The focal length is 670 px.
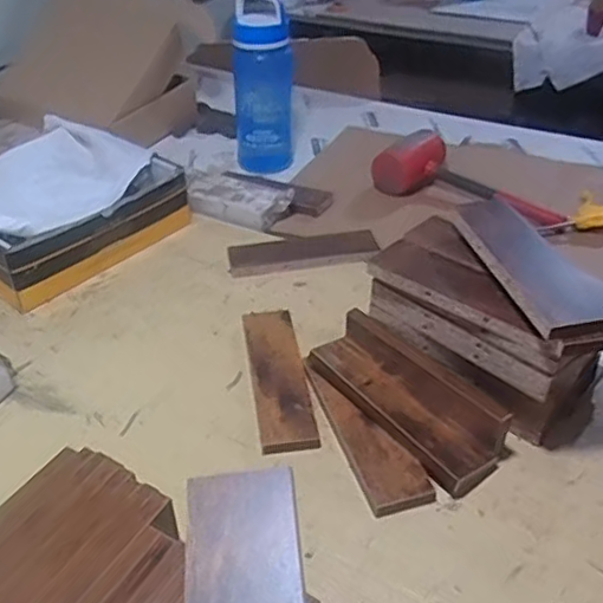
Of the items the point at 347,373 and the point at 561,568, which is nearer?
the point at 561,568

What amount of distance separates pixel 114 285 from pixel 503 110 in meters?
1.74

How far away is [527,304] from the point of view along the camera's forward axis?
0.62m

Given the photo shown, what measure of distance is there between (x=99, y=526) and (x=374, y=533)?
243mm

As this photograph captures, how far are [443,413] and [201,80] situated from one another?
1.18m

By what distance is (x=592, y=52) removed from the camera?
5.854ft

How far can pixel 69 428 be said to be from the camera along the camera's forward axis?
0.71 meters

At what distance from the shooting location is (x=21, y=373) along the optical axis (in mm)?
780

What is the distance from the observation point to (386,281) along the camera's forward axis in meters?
0.72

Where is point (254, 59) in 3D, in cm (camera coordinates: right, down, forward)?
(-8.1, -41.5, 115.4)

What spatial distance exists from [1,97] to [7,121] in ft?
0.16

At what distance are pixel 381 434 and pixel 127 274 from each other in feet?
1.52

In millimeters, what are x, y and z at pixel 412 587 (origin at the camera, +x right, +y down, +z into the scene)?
(94, 242, 570)

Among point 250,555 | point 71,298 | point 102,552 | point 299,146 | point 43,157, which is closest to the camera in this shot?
point 250,555

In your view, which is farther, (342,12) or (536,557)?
(342,12)

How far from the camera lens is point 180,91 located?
1407 millimetres

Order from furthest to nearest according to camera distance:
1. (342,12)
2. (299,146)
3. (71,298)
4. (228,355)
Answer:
(342,12) → (299,146) → (71,298) → (228,355)

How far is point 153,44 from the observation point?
136.3 centimetres

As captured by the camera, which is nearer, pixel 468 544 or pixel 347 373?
pixel 468 544

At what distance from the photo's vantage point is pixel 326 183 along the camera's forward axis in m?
1.23

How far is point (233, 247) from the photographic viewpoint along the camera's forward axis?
995mm

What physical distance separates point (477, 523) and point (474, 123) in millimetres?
1008

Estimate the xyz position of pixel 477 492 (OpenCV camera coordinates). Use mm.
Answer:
(165, 180, 637)
